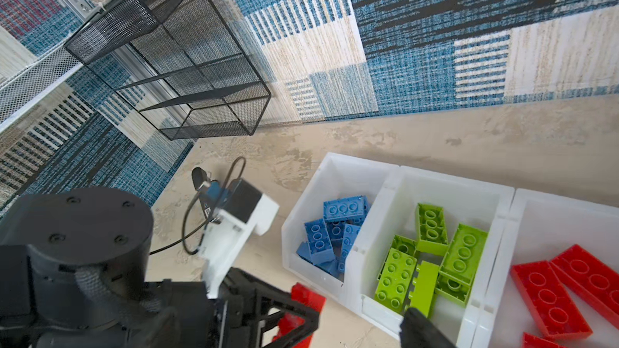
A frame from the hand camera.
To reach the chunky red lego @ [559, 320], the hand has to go right.
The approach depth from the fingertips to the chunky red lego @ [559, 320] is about 98 millimetres.
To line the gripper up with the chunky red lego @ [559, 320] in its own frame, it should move 256 millimetres to the right and 137 millimetres down.
